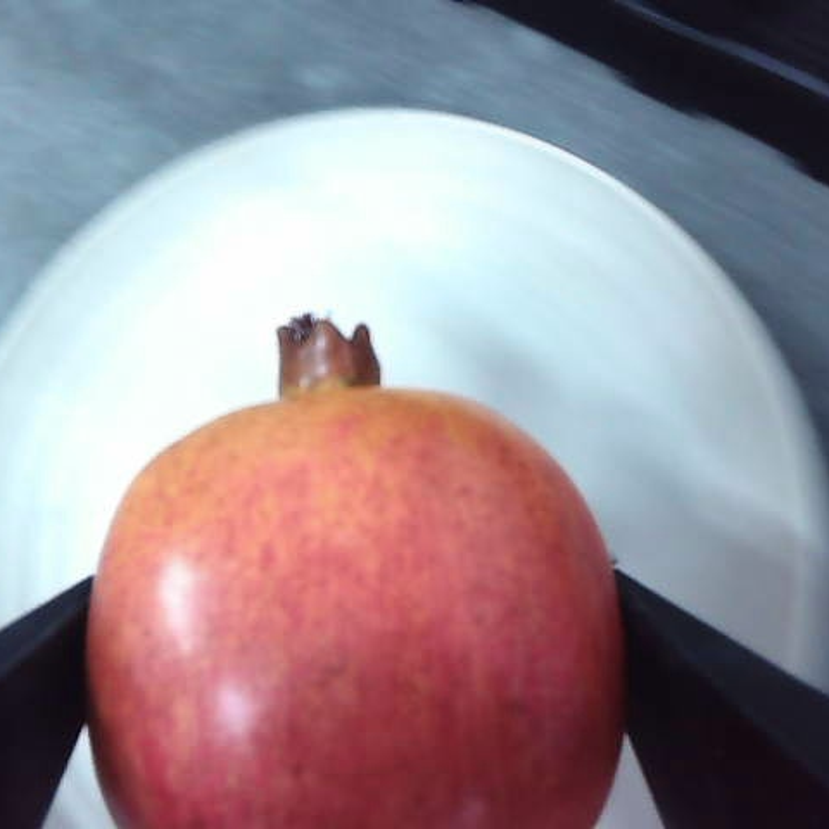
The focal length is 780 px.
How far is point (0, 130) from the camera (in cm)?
27.0
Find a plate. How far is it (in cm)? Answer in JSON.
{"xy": [517, 284], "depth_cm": 19.4}
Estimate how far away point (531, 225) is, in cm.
19.1
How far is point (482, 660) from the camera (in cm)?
8.2
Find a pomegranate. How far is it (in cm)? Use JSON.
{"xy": [356, 629], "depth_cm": 8.1}
